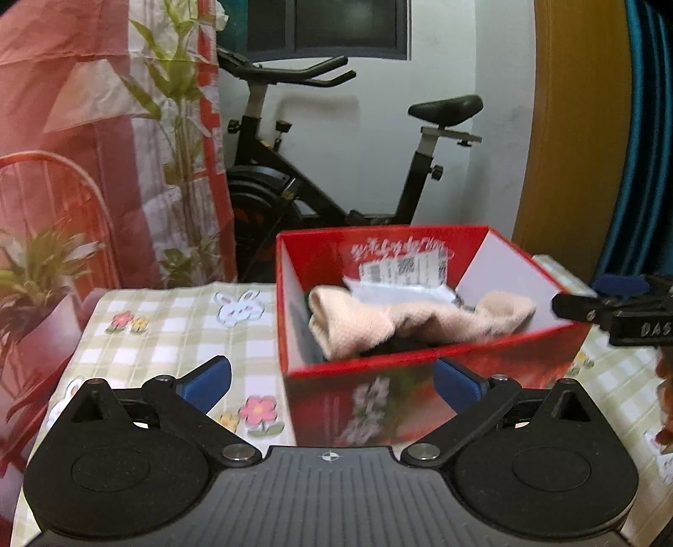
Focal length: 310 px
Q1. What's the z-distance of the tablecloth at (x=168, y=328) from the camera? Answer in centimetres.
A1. 41.7 cm

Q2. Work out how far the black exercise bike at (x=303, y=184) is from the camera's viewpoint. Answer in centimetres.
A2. 104.2 cm

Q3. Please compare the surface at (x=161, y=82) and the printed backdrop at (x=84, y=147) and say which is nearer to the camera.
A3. The printed backdrop at (x=84, y=147)

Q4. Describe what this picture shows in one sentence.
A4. A robot gripper faces an open red box holding a peach cloth on a table with a checked cover, with an exercise bike and a printed curtain behind it.

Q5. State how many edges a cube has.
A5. Twelve edges

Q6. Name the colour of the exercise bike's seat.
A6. Black

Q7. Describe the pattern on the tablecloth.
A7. It has a checked pattern with cartoon white rabbits and flowers.

